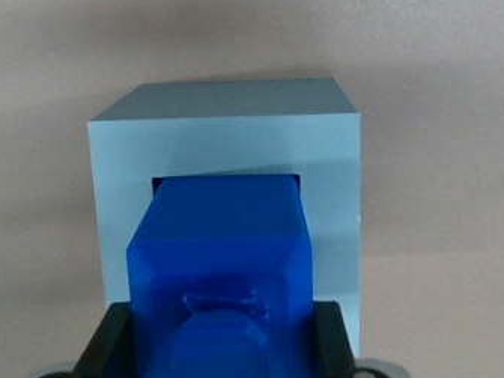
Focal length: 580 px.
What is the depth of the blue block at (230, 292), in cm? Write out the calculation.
Physical size ≈ 4.4 cm
Endpoints: (131, 295), (311, 290)
Size in the image = sqrt((311 - 131)^2 + (295 - 290)^2) = 180 px
Distance from the camera = focal length * physical size / size in the image = 580 * 4.4 / 180 = 14.2 cm
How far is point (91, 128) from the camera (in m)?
0.198
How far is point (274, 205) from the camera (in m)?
0.165
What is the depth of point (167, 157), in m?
0.198
